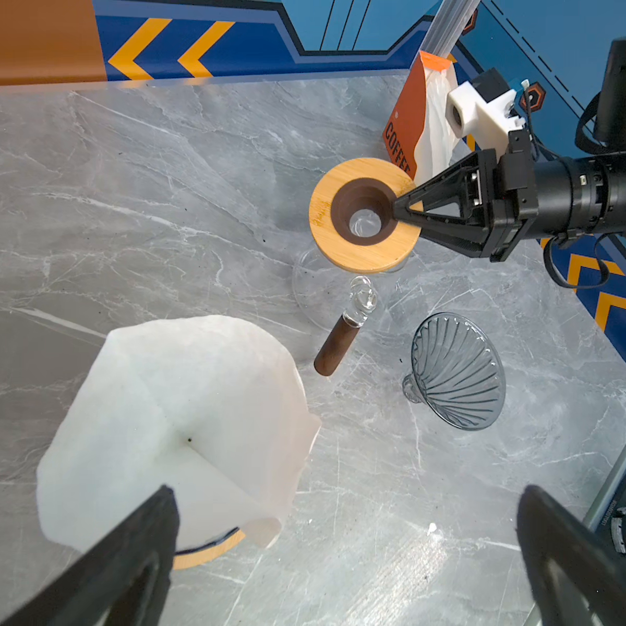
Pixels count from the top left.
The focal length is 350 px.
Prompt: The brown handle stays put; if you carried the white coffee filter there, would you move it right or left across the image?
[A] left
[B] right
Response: [B] right

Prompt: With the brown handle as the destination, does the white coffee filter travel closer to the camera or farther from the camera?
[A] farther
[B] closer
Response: [A] farther

